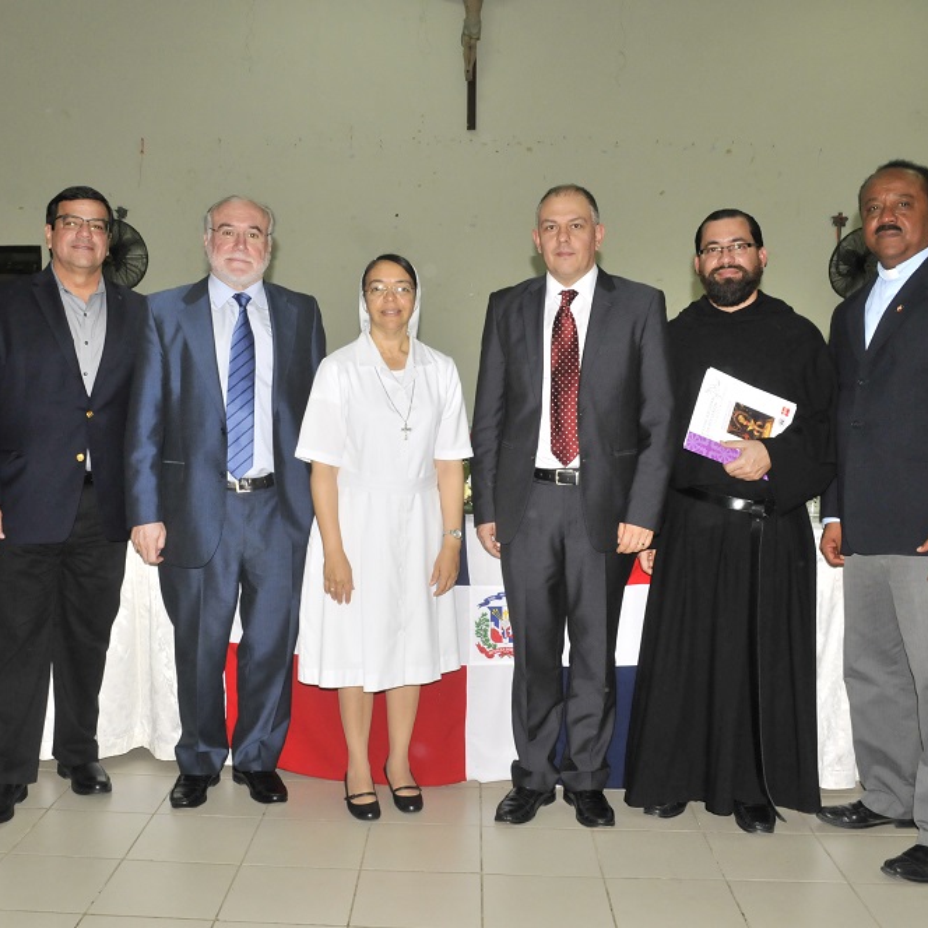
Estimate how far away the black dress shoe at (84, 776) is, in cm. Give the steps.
Edge pixels: (60, 776), (108, 774)
True span across the view: about 14.3 cm
Span in pixels = sqrt((108 - 60)^2 + (776 - 774)^2) = 48 px
Focal length: about 1160 px
Distance from the camera = focal length * true span / span in pixels = 1160 * 14.3 / 48 = 345.6 cm
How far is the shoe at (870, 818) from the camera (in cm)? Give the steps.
Edge pixels: (818, 819), (913, 819)
True span across the view: about 26.4 cm
Span in pixels = 913 - 818 = 95 px
Distance from the camera = focal length * true span / span in pixels = 1160 * 26.4 / 95 = 322.4 cm
